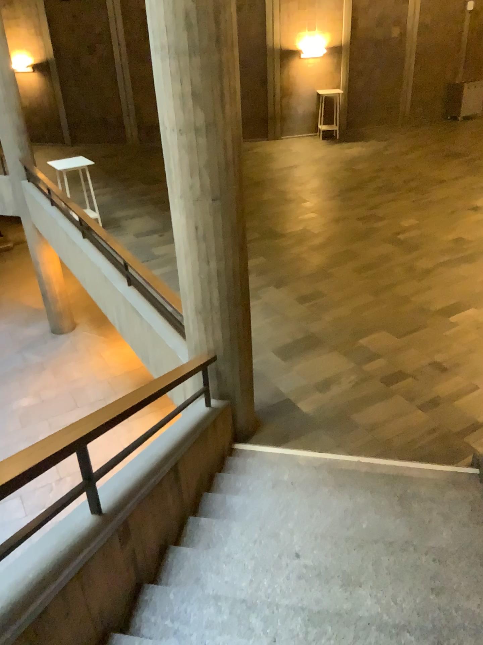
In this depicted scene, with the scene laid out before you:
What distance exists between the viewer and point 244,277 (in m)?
4.09

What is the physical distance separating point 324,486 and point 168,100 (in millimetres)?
2687

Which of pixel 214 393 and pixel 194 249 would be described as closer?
pixel 194 249

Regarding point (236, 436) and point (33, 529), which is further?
point (236, 436)

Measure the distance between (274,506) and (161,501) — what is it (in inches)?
33.9

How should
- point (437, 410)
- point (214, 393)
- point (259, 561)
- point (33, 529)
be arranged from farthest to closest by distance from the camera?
point (437, 410), point (214, 393), point (259, 561), point (33, 529)

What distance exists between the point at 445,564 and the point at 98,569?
1.78 meters

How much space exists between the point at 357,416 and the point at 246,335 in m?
1.47

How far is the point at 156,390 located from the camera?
2740 millimetres

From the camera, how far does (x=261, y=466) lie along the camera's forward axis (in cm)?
402

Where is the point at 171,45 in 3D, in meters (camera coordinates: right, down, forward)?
(-0.40, -1.56, 3.12)

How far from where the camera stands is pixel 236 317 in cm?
413

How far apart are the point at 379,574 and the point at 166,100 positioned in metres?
2.90

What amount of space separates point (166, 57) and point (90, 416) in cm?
218

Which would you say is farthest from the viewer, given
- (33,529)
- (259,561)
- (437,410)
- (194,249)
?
(437,410)

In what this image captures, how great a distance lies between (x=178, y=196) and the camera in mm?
3635

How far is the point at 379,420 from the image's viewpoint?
488 cm

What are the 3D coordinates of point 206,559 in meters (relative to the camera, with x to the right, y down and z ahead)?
(-0.17, 1.22, 2.70)

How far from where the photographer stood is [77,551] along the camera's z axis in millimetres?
1922

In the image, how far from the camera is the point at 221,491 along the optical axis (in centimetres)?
354

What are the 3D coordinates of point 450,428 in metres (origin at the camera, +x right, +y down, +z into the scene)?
(1.83, 0.98, 4.70)

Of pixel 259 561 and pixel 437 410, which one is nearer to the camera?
pixel 259 561

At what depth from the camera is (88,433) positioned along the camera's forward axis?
204 centimetres
